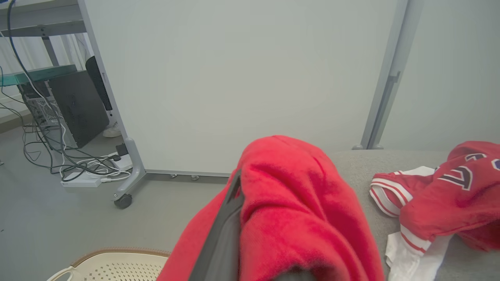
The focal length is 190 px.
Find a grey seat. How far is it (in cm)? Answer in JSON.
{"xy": [377, 162], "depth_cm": 38.5}
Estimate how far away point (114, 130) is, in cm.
143.3
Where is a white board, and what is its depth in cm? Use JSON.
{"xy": [233, 72], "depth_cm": 64.4}
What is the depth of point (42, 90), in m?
1.06
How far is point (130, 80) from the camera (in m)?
0.69
